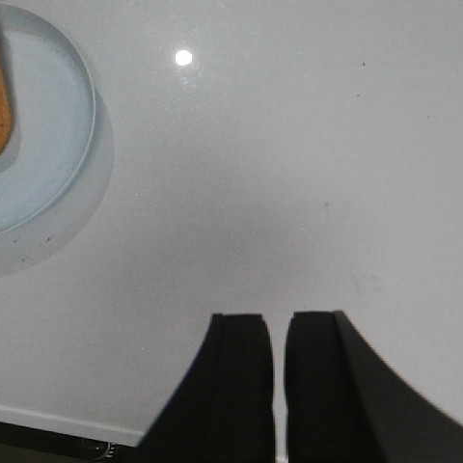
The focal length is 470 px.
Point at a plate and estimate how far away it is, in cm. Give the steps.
Pixel: (10, 187)
Endpoints: (15, 227), (47, 22)
Span in the image = sqrt((47 - 15)^2 + (227 - 22)^2) = 207 px
True span ≈ 16.0 cm
Depth = focal length * true span / span in the image = 470 * 16.0 / 207 = 36.3 cm
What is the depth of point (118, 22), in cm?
37.8
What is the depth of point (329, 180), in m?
0.352
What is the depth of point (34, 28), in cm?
37.4
